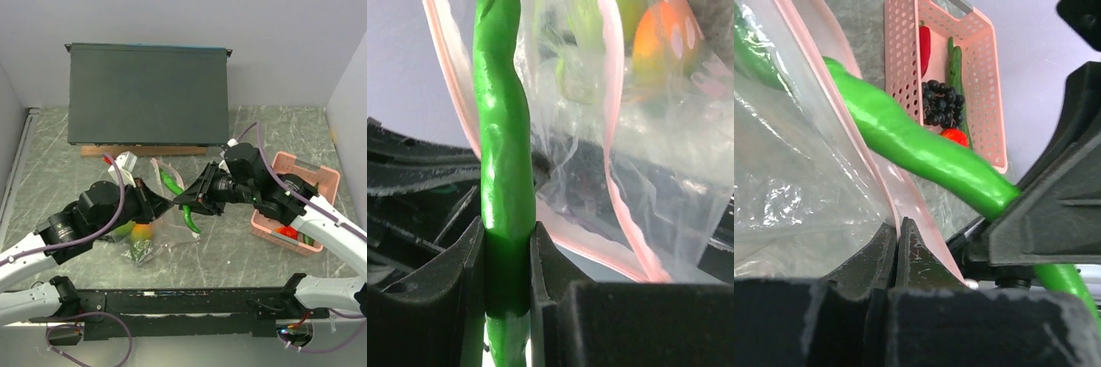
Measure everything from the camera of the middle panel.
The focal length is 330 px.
Measured from the camera, the green toy pepper near x=505, y=114 is 12 cm away.
